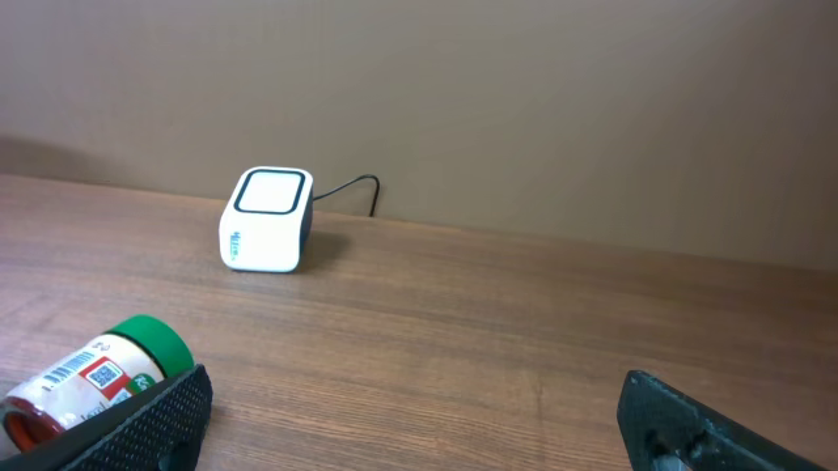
In the pointing direction, the distance still to close between the jaws and the green lid near x=144, y=329 is 0.161 meters.
In this image, the green lid near x=144, y=329 sits on the gripper's left.
